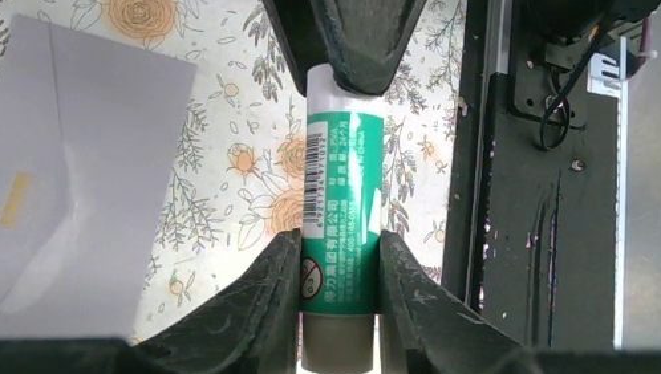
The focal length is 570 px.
Operator: From the camera's viewpoint, is the spot at pixel (112, 82) closer in than the spot at pixel (260, 350)?
Options: No | Yes
Robot: No
Operator: which is deeper the spot at pixel (336, 337) or the spot at pixel (228, 243)
Options: the spot at pixel (228, 243) | the spot at pixel (336, 337)
Robot: the spot at pixel (228, 243)
Operator: which is deeper the spot at pixel (110, 242) or the spot at pixel (591, 9)
Options: the spot at pixel (591, 9) | the spot at pixel (110, 242)
Robot: the spot at pixel (591, 9)
Operator: How far apart, point to point, are the spot at pixel (110, 242) and the spot at pixel (112, 82)?
Options: 16.4 inches | 8.0 inches | 3.9 inches | 1.9 inches
Robot: 3.9 inches
Operator: Straight-line distance, the spot at pixel (531, 59) to the spot at pixel (260, 350)?
Options: 56.4 inches | 103.7 inches | 30.6 inches | 16.7 inches
Robot: 16.7 inches
Operator: Could you estimate how far the spot at pixel (531, 59) is from the camera?
Options: 9.8 inches | 5.5 inches | 17.6 inches | 3.0 inches
Robot: 17.6 inches
Operator: So how far is the spot at pixel (228, 243) from the spot at pixel (336, 337)?
Options: 4.6 inches | 9.6 inches
Robot: 9.6 inches
